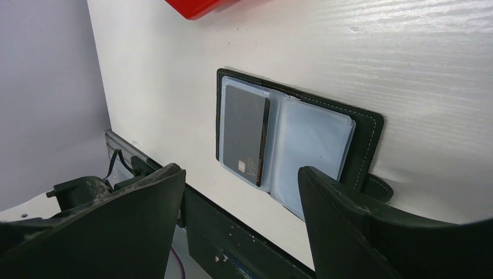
<question>Hey, is the black card at pixel (247, 107) within 4 centimeters of your fingertips right now? True or false?</question>
<answer>false</answer>
<question>how far is the card holder at pixel (303, 113) off the gripper centerline, left or right? Answer in a sentence.</question>
<answer>Seen from the wrist camera, the card holder at pixel (303, 113) is offset from the fingertips by 4.5 centimeters to the right.</answer>
<question>How far in front of the tool tip does the card holder at pixel (303, 113) sit along the gripper's axis, ignoring sideways offset? Answer in a sentence.</question>
<answer>Only counting the approach direction, the card holder at pixel (303, 113) is forward of the fingertip plane by 4.9 centimeters.</answer>
